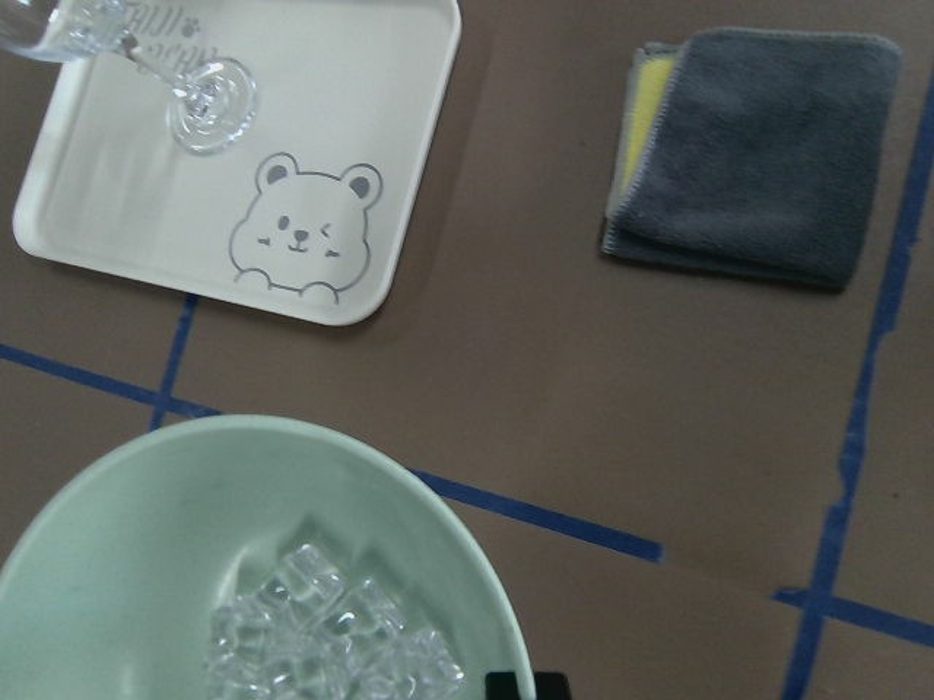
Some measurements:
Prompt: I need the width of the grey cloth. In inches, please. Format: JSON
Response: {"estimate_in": 5.0}

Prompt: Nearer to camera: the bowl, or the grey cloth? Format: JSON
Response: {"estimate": "bowl"}

